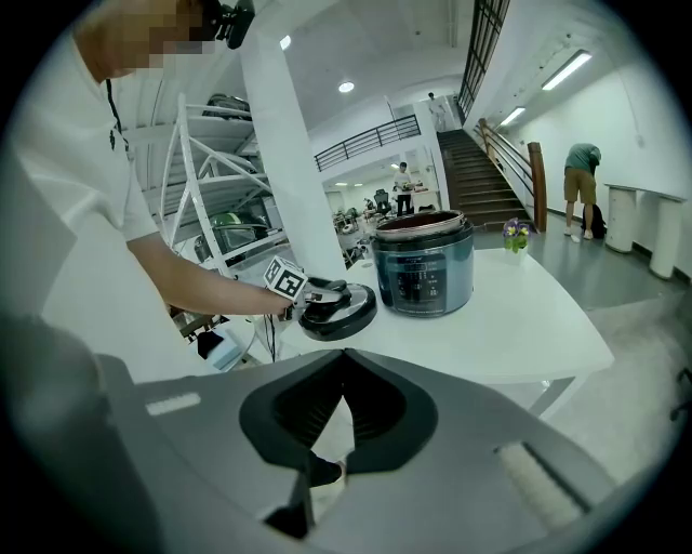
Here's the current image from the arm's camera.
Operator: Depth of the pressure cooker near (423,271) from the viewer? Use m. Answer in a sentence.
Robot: The estimated depth of the pressure cooker near (423,271) from the camera is 0.286 m.
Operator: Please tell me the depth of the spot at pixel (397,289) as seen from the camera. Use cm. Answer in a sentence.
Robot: The range from the camera to the spot at pixel (397,289) is 33.3 cm.
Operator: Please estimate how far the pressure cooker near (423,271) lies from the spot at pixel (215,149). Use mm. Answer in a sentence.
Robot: The segment joining the pressure cooker near (423,271) and the spot at pixel (215,149) has a length of 1610 mm.
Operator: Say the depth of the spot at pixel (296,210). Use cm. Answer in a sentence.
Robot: The range from the camera to the spot at pixel (296,210) is 93.3 cm.
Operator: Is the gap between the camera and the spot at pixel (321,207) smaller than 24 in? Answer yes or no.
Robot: No
